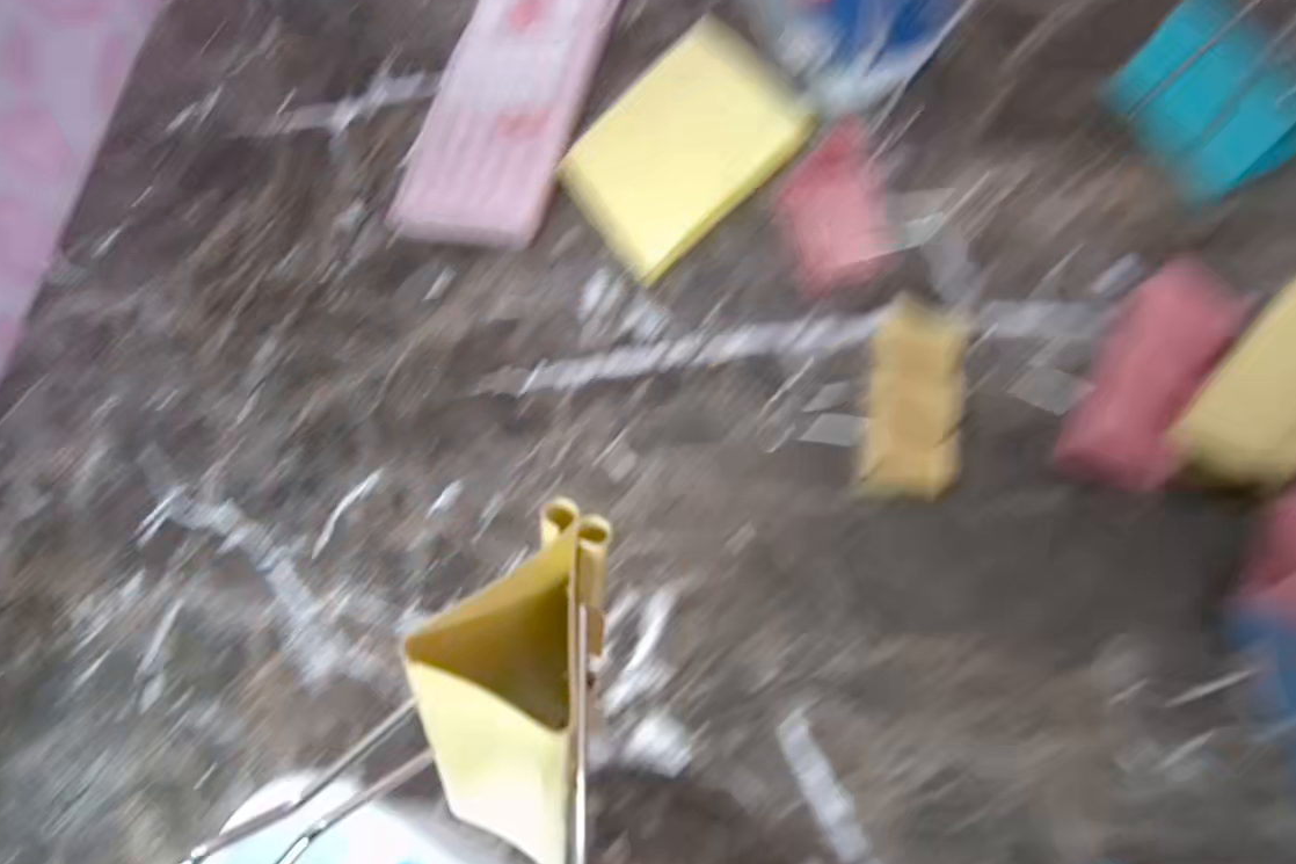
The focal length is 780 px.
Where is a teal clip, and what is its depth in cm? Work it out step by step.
Pixel: (1216, 103)
Edge pixels: (1153, 35), (1277, 167)
Apparent span = sqrt((1277 - 1153)^2 + (167 - 35)^2) = 181 px
Actual span: about 5.1 cm
Distance = focal length * actual span / apparent span = 780 * 5.1 / 181 = 22.0 cm
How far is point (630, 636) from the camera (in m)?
0.276
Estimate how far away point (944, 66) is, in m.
0.278
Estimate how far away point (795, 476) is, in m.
0.264
